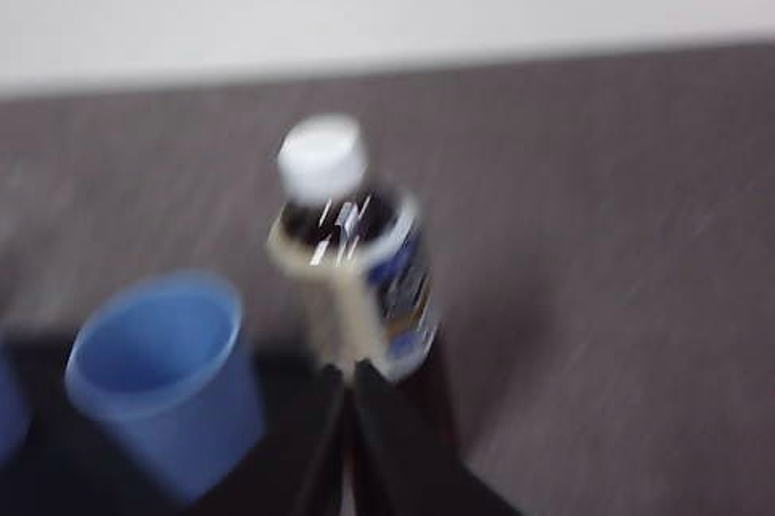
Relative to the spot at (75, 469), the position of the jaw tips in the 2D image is higher.
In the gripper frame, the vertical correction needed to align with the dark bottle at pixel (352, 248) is 4 cm down.
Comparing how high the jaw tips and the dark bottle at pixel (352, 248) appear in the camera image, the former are lower.
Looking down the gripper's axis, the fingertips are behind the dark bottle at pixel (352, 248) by 14 cm.
